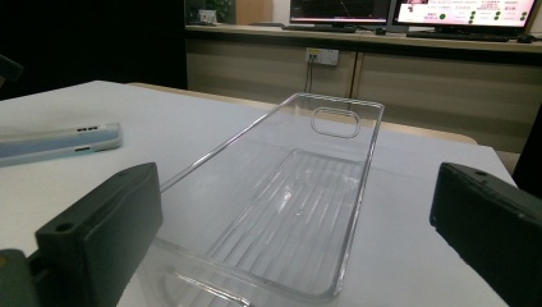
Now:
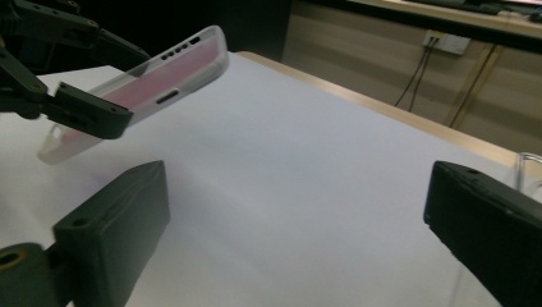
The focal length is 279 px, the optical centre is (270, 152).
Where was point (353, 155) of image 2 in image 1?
[206, 132]
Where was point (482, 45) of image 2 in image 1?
[348, 55]
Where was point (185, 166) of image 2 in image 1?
[43, 162]
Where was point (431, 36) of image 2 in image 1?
[310, 54]
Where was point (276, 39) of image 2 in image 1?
[176, 75]
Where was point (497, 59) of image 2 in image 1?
[362, 65]
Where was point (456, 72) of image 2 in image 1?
[337, 79]
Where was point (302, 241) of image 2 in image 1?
hidden
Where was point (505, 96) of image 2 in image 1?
[376, 92]
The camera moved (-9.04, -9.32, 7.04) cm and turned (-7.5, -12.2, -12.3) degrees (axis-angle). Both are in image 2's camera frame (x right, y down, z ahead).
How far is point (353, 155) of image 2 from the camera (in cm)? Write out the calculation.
Match in image 1: (206, 132)
Lens distortion: small
With the camera's turn undone = (206, 132) rotated by (7.5, 12.2, 12.3) degrees = (275, 89)
Parallax in x = 275 - 353 = -78 px
Pixels from centre = 275 - 270 = 5 px
Depth = (focal length × move right - pixels from centre × move ahead) / parallax = (279 × (-9.04) - 5 × 7.04) / (-78) = (-2522.16 - 35.2) / (-78) = -2557.36 / (-78) = 32.8 cm
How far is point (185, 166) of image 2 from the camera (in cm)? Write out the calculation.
Match in image 1: (43, 162)
Lens distortion: small
With the camera's turn undone = (43, 162) rotated by (7.5, 12.2, 12.3) degrees = (132, 89)
Parallax in y = 89 - 166 = -77 px
Pixels from centre = 89 - 152 = -63 px
Depth = (focal length × move down - pixels from centre × move ahead) / parallax = (279 × (-9.32) - (-63) × 7.04) / (-77) = (-2600.28 - (-443.52)) / (-77) = -2156.76 / (-77) = 28.0 cm
